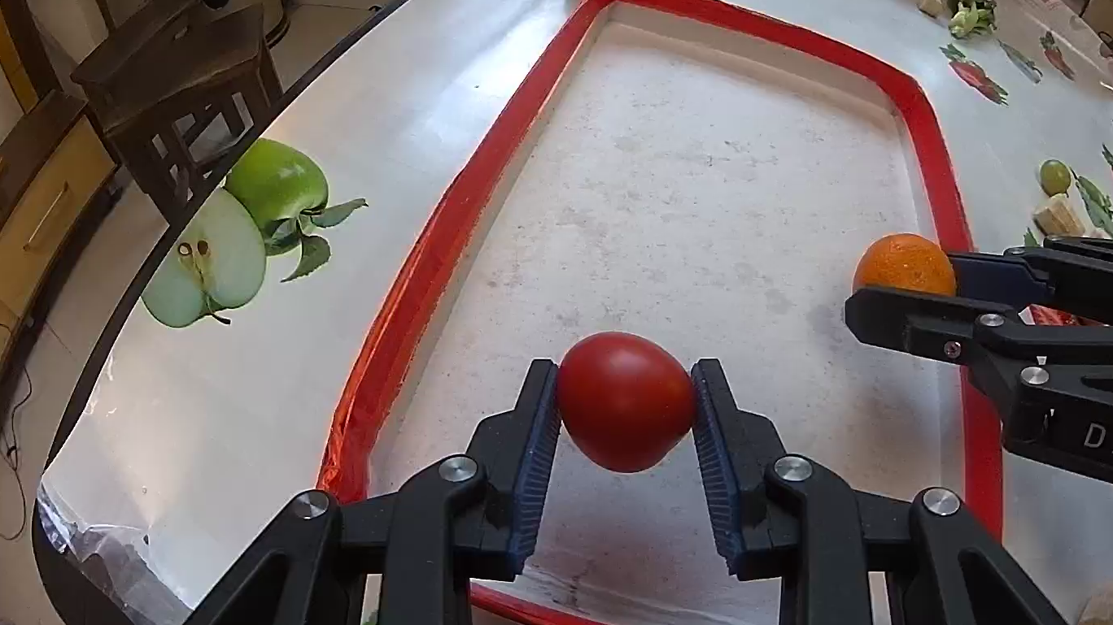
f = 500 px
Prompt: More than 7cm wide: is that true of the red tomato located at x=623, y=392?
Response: no

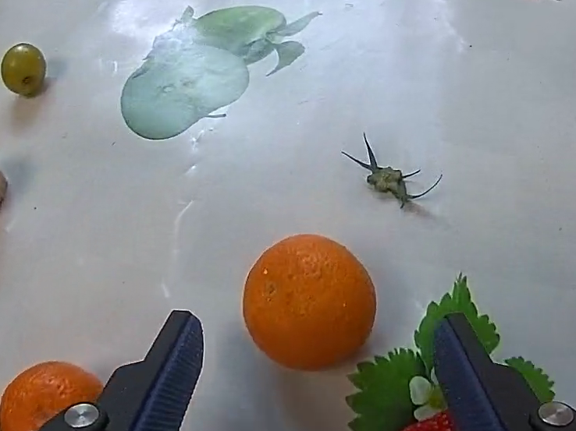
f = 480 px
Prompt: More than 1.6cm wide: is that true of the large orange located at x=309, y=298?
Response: yes

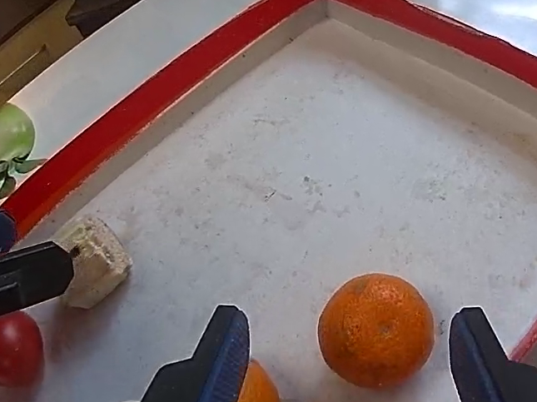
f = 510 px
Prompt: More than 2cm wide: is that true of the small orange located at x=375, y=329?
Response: yes

